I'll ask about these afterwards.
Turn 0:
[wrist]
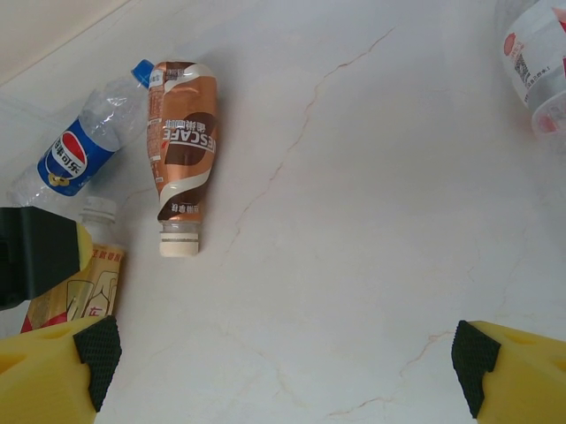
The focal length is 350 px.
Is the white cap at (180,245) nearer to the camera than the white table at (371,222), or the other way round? The white table.
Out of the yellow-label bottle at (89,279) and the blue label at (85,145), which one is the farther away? The blue label.
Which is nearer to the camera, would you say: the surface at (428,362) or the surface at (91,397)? The surface at (91,397).
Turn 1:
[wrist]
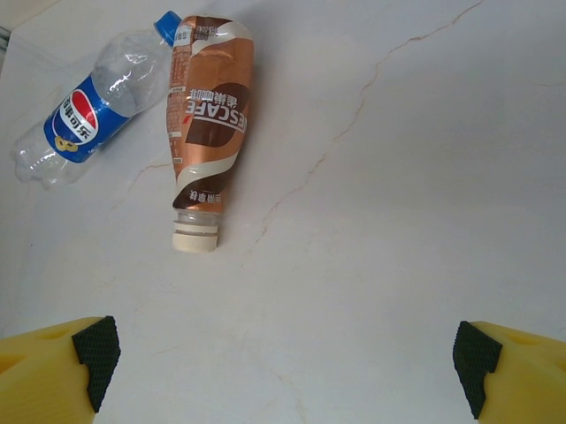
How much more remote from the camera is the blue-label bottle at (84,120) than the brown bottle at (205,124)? 8.2 cm.
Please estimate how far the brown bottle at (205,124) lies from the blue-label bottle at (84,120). 15.5 cm.
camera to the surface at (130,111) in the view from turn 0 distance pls 36.1 cm.
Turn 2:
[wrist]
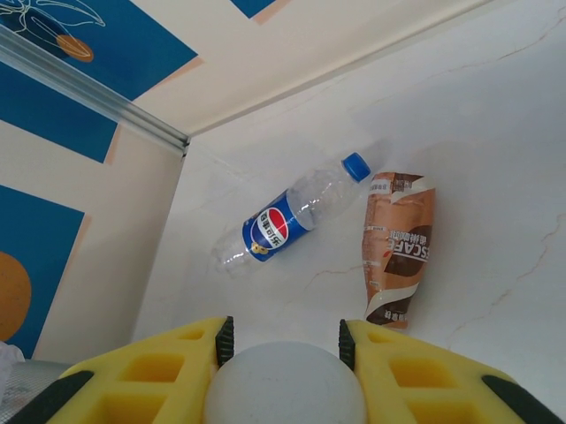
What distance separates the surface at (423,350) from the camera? 7.1 cm.
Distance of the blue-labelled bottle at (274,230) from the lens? 40.6 cm.
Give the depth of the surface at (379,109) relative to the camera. 42.9 cm.
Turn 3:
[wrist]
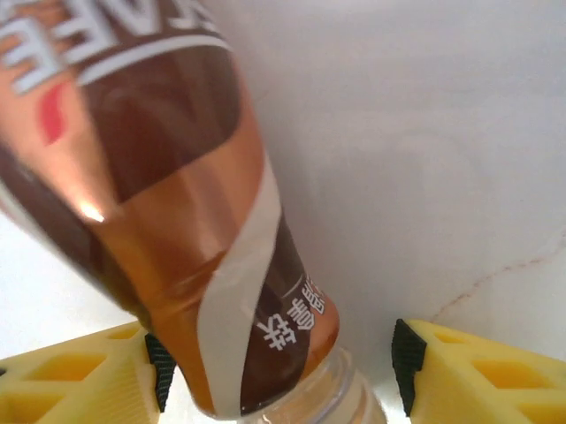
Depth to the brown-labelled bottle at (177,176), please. 5.7 cm.
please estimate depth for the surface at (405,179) 9.1 cm.
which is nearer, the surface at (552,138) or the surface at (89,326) The surface at (552,138).
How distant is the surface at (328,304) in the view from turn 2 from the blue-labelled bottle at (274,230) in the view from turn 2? 10.4 cm.
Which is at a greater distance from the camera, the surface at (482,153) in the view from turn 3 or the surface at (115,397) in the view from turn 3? The surface at (482,153) in the view from turn 3.
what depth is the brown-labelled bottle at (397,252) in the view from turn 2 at 29.2 cm.
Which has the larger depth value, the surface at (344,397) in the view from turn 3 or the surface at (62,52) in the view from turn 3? The surface at (344,397) in the view from turn 3.
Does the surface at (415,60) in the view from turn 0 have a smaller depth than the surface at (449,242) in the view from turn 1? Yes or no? No.
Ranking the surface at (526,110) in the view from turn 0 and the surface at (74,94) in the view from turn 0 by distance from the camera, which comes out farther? The surface at (74,94) in the view from turn 0.
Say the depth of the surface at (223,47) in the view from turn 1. 23.6 cm.
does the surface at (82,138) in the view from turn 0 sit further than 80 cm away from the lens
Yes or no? No.
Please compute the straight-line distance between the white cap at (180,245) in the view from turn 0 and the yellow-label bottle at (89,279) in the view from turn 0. 9.3 cm.
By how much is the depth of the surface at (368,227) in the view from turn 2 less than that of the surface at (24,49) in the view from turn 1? 23.2 cm.
